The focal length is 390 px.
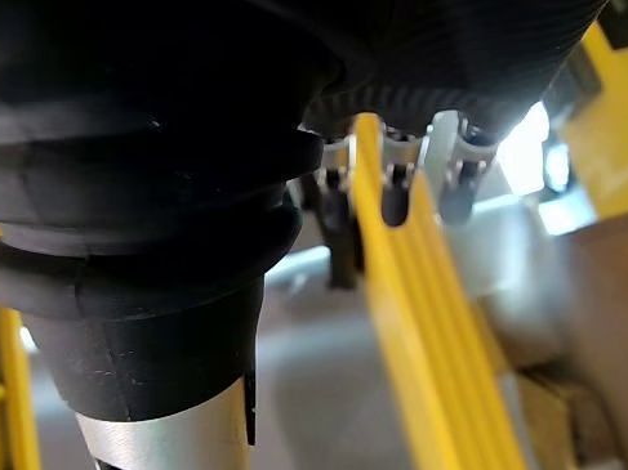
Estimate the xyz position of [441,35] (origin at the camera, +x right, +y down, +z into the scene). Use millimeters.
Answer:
(24, -37, 73)

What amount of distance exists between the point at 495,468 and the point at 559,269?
250 millimetres

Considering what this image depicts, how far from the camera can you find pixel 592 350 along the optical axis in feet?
1.373

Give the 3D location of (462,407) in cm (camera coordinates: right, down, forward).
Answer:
(12.9, 15.1, 32.4)

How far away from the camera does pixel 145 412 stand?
0.068 metres

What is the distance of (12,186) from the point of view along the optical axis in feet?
0.153

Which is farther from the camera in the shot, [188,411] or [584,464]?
[584,464]

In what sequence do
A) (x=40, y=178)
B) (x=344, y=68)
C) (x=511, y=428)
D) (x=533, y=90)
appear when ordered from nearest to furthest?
(x=40, y=178)
(x=344, y=68)
(x=533, y=90)
(x=511, y=428)

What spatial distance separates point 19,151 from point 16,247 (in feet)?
0.051

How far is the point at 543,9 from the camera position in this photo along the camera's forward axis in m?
0.069

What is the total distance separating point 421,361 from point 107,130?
33.3cm

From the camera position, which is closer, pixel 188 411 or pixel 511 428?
pixel 188 411

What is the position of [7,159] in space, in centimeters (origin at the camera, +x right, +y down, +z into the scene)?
(-3.4, -0.8, 4.6)

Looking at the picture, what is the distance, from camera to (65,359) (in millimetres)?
62

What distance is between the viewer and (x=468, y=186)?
0.151 meters

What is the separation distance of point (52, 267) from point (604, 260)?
0.548 metres

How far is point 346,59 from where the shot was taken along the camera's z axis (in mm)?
65

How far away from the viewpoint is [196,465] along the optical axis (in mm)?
75

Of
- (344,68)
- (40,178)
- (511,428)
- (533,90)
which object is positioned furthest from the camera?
(511,428)

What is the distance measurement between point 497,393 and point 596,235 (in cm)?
26.1

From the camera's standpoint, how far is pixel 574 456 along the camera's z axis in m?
0.399

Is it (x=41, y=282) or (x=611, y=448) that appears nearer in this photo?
(x=41, y=282)

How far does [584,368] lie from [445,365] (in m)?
0.209
